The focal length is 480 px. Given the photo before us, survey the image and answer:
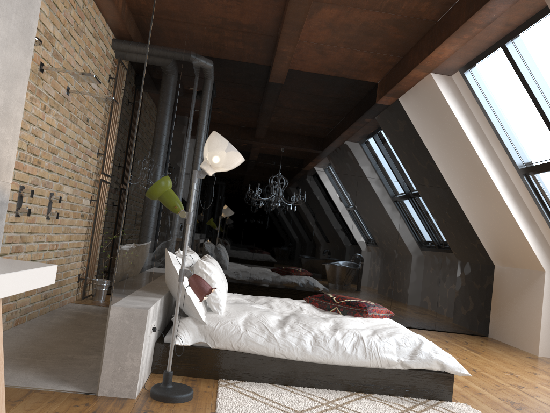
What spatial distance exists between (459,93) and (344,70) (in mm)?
1552

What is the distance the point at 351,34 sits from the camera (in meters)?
5.36

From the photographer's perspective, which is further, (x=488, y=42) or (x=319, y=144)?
(x=319, y=144)

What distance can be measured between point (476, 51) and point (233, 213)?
11.5 feet

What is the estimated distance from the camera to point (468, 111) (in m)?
5.71

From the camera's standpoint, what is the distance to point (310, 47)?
19.2ft

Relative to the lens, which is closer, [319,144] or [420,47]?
[420,47]

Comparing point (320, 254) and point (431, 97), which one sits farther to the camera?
point (320, 254)

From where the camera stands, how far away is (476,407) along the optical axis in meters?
3.28

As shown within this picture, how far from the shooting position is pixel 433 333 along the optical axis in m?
6.35

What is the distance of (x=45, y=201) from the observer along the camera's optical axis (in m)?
4.25

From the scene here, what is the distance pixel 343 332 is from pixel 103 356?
5.35 feet

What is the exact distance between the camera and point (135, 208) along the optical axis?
2976 mm

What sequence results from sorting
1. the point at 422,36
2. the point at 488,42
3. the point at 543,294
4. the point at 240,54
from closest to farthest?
the point at 488,42
the point at 422,36
the point at 543,294
the point at 240,54

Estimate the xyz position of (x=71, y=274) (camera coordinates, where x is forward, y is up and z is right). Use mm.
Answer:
(5219, -744, -2227)

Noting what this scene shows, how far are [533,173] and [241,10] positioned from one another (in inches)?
145

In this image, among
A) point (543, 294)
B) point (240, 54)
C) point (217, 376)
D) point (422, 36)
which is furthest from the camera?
point (240, 54)

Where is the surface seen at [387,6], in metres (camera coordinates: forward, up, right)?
(4.64, 1.95, 1.10)

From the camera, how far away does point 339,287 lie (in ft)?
21.5

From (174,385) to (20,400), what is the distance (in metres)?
0.81

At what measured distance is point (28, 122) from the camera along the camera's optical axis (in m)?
3.72

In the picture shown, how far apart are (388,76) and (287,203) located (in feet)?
7.08

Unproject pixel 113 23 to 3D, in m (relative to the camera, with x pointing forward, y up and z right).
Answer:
(5.31, 2.04, -1.81)
